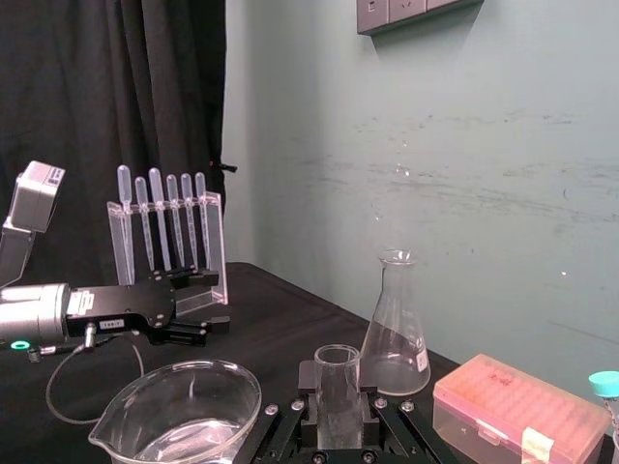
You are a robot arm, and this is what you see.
[request] quick q: pixel (83, 65) farther from cam than the test tube located at (338, 388)?
[reply] Yes
[request] quick q: pixel (163, 21) farther from cam than pixel (395, 306)?
[reply] Yes
[request] quick q: pixel (401, 436) farther from cam than pixel (423, 370)?
[reply] No
[request] quick q: pixel (126, 17) farther from cam than pixel (451, 413)?
[reply] Yes
[request] Between the test tube located at (338, 388) and pixel (401, 436), what's the distance?
[reply] 1.1 in
